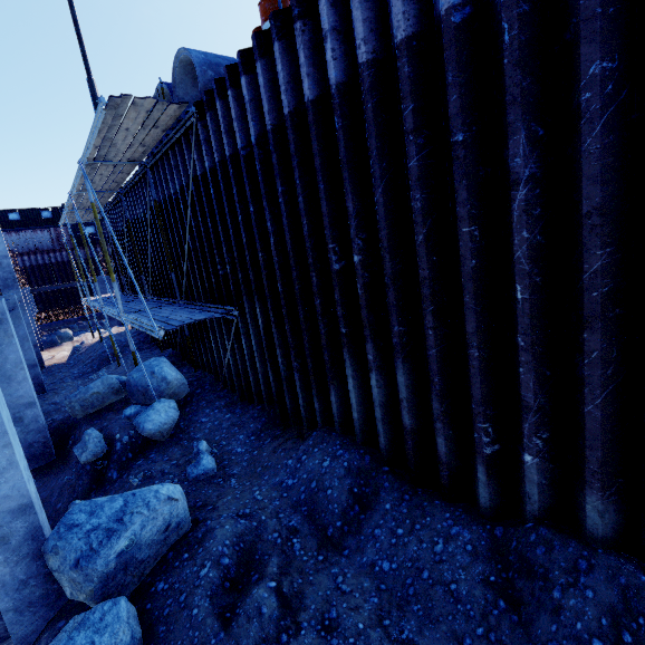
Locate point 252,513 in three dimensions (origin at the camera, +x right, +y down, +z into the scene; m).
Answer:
(-0.97, 2.69, 5.19)

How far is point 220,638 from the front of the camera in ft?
12.2

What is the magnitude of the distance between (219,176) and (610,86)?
618cm

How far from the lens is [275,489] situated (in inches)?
218

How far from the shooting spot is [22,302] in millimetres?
16148

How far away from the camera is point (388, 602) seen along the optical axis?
3.72 m

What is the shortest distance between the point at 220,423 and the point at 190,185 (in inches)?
211

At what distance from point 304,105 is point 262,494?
18.3ft

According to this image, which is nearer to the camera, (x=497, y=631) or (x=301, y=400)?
(x=497, y=631)

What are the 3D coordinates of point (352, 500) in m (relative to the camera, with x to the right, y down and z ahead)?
(0.41, 2.38, 4.88)

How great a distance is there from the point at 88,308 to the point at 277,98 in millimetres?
25697

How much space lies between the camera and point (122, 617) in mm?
3899

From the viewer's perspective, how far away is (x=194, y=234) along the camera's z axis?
28.4 ft

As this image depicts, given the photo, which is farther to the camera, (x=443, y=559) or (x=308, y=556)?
(x=308, y=556)

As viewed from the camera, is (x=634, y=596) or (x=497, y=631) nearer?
(x=634, y=596)

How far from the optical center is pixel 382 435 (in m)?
5.01

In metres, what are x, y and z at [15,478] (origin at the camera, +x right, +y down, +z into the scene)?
(-3.79, 1.91, 4.64)

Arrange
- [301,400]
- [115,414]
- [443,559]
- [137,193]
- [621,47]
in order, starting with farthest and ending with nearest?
[137,193] → [115,414] → [301,400] → [443,559] → [621,47]

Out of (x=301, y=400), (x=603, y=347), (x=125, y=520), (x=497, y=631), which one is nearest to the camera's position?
(x=603, y=347)

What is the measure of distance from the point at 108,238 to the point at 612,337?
2021cm

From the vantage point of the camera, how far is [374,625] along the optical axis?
3543 millimetres

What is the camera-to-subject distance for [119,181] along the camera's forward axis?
459 inches

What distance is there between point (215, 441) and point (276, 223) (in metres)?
4.71
